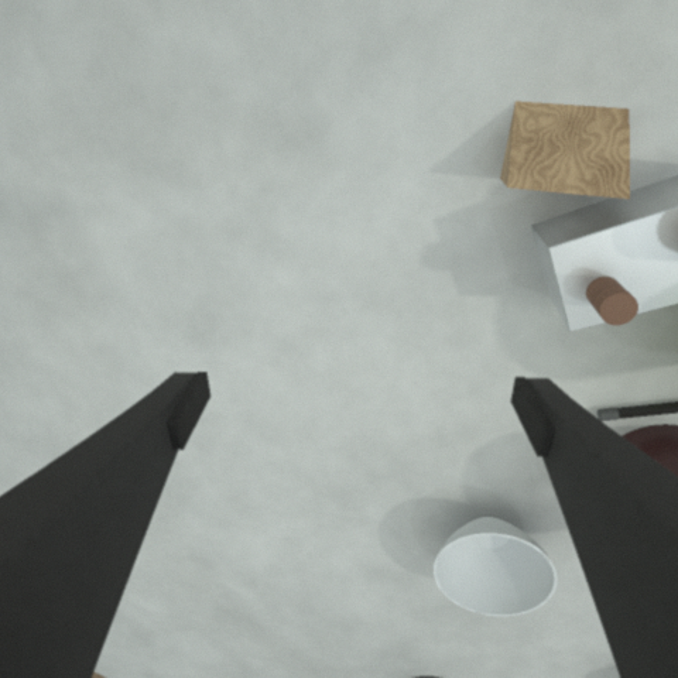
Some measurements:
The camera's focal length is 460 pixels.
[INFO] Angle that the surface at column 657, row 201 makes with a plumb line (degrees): 0
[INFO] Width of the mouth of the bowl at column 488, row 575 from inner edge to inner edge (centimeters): 8.1
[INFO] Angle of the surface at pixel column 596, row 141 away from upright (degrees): 46
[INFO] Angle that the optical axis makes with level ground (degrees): 62
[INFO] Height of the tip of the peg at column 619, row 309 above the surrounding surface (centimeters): 2.4
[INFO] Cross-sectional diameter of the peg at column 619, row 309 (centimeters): 1.5
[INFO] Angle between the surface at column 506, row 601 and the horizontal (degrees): 65
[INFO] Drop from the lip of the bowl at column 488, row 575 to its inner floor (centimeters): 3.8
